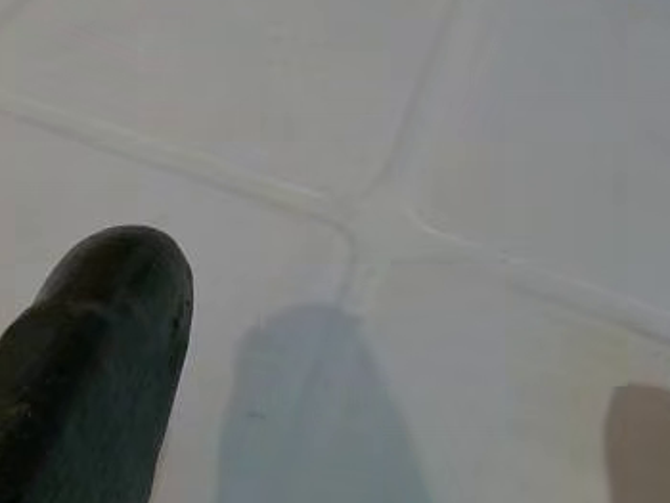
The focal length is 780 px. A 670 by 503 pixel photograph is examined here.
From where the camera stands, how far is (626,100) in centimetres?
15.6

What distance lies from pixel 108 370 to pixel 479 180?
8.9cm

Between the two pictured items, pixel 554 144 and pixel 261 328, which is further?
pixel 554 144

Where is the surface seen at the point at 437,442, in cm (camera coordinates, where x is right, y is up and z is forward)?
(1.5, -2.8, 11.3)

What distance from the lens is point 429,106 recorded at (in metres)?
0.159

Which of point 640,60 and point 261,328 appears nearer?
point 261,328

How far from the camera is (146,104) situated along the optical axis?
0.164m

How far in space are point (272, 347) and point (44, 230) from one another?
0.050m

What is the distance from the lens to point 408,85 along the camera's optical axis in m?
0.163

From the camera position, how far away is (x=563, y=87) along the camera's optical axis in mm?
160

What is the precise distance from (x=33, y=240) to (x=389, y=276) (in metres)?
0.064

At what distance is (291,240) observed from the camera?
0.455 feet

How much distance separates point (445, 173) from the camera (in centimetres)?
14.7

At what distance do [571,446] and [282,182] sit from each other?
0.071 meters

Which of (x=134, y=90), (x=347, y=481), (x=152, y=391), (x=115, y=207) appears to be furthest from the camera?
(x=134, y=90)

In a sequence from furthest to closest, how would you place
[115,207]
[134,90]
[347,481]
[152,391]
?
[134,90] → [115,207] → [347,481] → [152,391]

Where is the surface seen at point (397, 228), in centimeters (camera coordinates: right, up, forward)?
(1.1, 0.4, 13.9)

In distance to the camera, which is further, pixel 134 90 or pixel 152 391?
pixel 134 90

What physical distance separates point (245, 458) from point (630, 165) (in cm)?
8.9

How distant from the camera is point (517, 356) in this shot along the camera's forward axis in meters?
0.121

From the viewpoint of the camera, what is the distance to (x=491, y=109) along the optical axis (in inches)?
6.16

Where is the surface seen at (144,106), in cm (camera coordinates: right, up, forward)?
(-4.0, 3.1, 16.4)

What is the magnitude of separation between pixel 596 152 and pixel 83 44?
0.380ft
